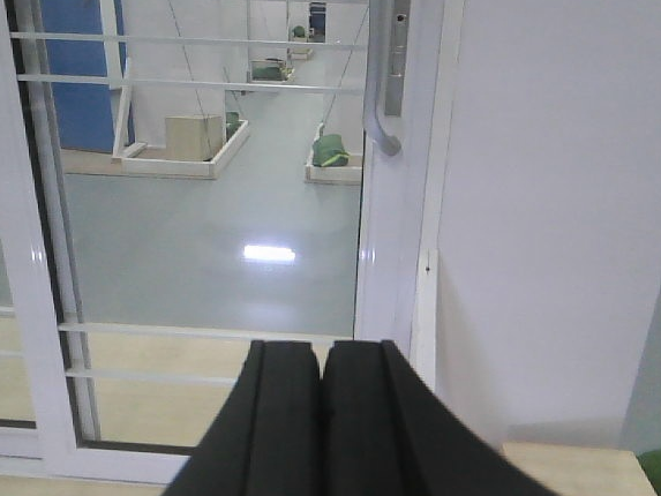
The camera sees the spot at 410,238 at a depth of 1.015 metres.
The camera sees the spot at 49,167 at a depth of 1.009 metres.
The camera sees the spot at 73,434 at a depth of 1.234 metres.
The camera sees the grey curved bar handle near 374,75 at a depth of 0.861 metres.
